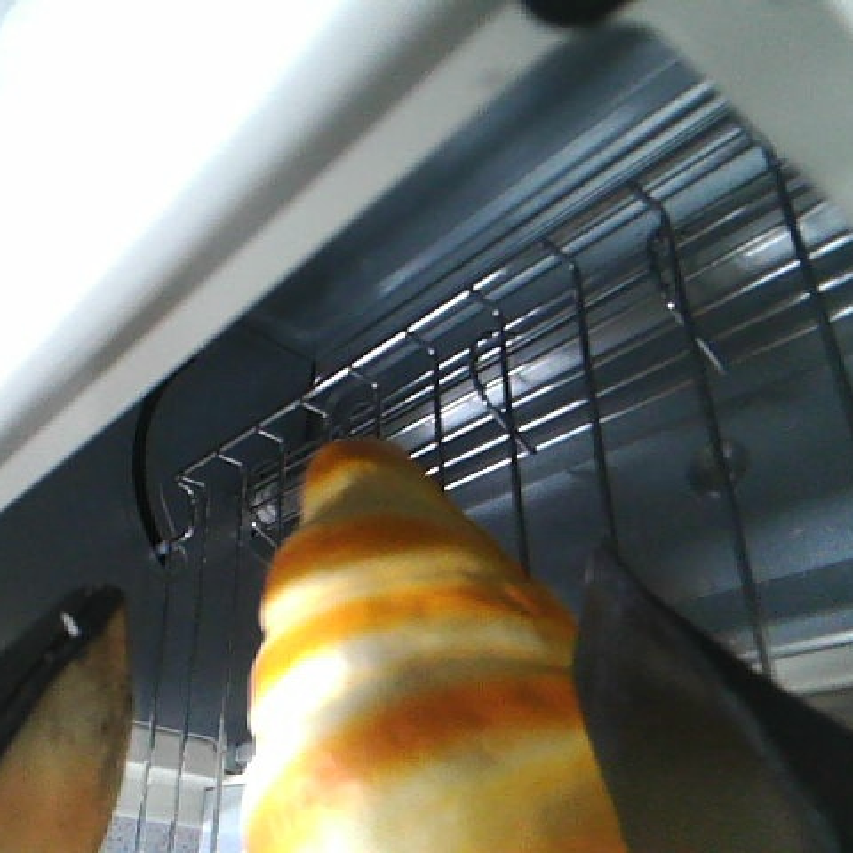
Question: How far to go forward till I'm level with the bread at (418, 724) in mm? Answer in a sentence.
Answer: In the gripper's forward direction, the gap from the tips to the bread at (418, 724) measures 10 mm.

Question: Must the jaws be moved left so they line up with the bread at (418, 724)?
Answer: no

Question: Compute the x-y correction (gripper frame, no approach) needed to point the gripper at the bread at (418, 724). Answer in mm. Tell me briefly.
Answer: You'd move 11 mm right and 21 mm down.

